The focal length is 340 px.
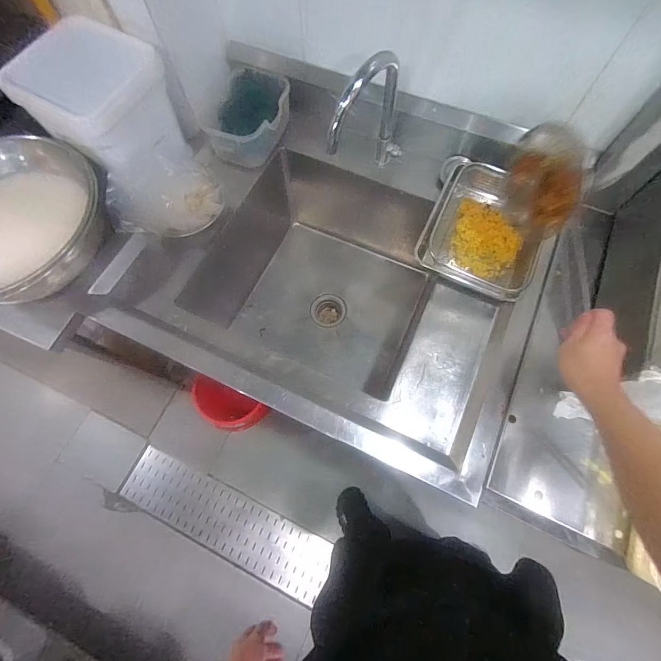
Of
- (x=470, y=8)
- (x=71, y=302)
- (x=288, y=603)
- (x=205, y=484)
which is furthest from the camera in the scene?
(x=205, y=484)

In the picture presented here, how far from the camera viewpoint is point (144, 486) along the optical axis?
137.9 centimetres

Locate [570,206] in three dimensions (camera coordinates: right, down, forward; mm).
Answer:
(454, -234, 646)

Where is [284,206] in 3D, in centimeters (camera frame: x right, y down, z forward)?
(-13.8, -37.3, 102.7)

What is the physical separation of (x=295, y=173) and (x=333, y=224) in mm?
188

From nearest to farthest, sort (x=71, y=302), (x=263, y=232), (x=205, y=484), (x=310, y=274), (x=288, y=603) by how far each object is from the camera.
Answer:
(x=71, y=302) < (x=263, y=232) < (x=310, y=274) < (x=288, y=603) < (x=205, y=484)

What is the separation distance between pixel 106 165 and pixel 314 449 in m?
1.152

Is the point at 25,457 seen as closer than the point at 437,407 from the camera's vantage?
No

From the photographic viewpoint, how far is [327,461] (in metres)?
1.398

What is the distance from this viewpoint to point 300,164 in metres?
0.981

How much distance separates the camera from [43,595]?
119.9 cm

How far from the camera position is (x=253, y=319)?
1034mm

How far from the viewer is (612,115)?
64.9 centimetres

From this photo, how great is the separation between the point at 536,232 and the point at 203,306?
76.6cm

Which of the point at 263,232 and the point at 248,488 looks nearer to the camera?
the point at 263,232

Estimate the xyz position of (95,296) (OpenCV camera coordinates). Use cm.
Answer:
(-51.7, -7.6, 75.3)

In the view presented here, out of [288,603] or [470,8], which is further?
[288,603]

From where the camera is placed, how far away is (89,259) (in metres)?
0.723

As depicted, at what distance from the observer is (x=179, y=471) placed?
139.9 cm

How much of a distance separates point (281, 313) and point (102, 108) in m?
0.636

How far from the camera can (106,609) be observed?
1.254 m

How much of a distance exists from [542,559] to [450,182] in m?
1.218

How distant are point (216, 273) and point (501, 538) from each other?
1.299m
